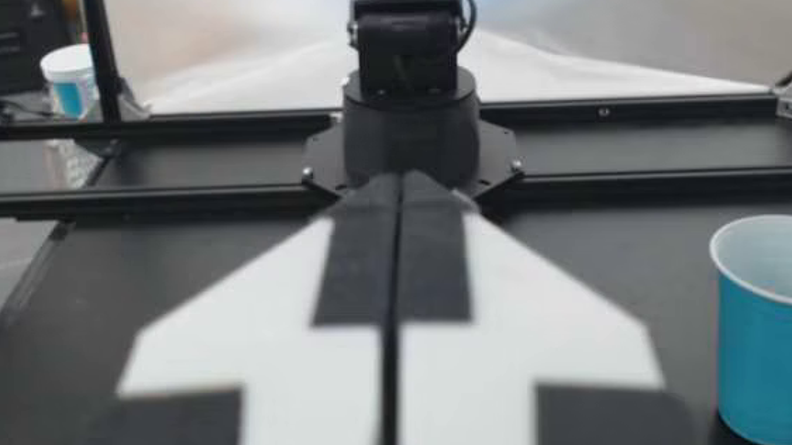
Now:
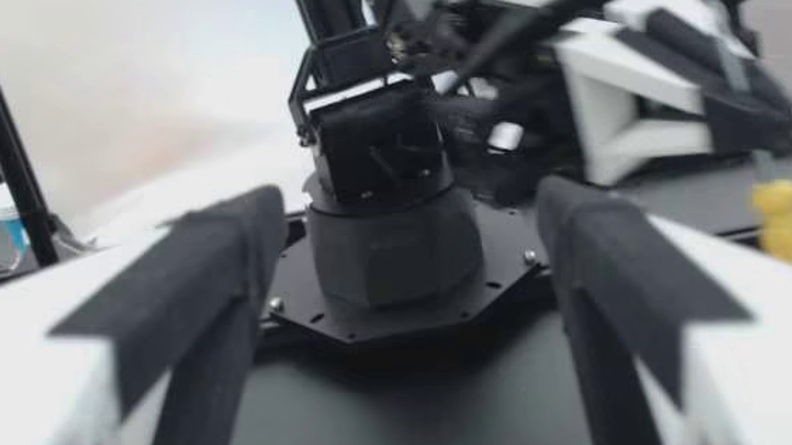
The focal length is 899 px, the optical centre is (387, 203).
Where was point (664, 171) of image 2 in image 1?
[636, 121]
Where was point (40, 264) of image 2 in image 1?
[105, 119]
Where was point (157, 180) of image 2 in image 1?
[209, 64]
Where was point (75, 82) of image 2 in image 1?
out of view
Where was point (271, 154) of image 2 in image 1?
[310, 56]
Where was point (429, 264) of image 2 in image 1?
[436, 157]
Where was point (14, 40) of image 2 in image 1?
out of view
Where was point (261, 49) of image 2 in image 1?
out of view
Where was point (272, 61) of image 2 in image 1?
out of view
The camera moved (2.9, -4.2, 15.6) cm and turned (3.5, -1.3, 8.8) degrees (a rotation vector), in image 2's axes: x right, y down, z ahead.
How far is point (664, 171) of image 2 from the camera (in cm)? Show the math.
In image 1: (636, 121)
Lens distortion: small
Corrected for the turn = (636, 121) rotated by (-3.5, 1.3, -8.8) degrees = (645, 137)
Shift in y = 137 - 171 = -34 px
Pixels from centre = 137 - 203 = -66 px
Depth = (focal length × move down - pixels from centre × move ahead) / shift = (899 × (-4.2) - (-66) × 15.6) / (-34) = (-3775.8 - (-1029.6)) / (-34) = -2746.2 / (-34) = 80.8 cm
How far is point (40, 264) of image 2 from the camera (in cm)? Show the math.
In image 1: (105, 119)
Lens distortion: small
Corrected for the turn = (105, 119) rotated by (-3.5, 1.3, -8.8) degrees = (123, 216)
Shift in x = 123 - 40 = 83 px
Pixels from centre = 123 - 387 = -264 px
Depth = (focal length × move right - pixels from centre × move ahead) / shift = (899 × 2.9 - (-264) × 15.6) / 83 = (2607.1 - (-4118.4)) / 83 = 6725.5 / 83 = 81.0 cm
